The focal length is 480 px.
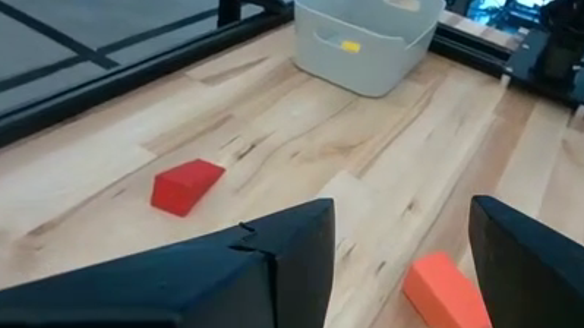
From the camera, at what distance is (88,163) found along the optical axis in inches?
16.33

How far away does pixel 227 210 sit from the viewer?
1.274ft

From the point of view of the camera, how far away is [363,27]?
2.233 ft

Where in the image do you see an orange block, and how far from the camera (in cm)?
(450, 299), 30.5 cm

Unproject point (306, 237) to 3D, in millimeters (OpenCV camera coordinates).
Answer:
(3, 13, 85)

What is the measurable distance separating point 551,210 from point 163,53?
434 millimetres

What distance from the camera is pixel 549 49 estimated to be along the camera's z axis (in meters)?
0.582

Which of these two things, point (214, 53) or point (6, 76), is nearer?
point (214, 53)

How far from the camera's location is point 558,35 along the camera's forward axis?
0.566m

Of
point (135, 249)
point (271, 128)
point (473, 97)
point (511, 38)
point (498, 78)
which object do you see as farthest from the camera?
point (511, 38)

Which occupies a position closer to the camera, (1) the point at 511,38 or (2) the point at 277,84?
(2) the point at 277,84

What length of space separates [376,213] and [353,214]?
2.1cm

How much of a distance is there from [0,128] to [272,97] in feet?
0.795

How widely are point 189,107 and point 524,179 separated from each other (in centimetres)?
34.6

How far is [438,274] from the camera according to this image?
1.048 feet

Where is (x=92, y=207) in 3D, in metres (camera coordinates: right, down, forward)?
(-0.146, 0.031, 0.379)

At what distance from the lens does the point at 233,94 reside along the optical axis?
519 millimetres

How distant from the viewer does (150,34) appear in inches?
95.14
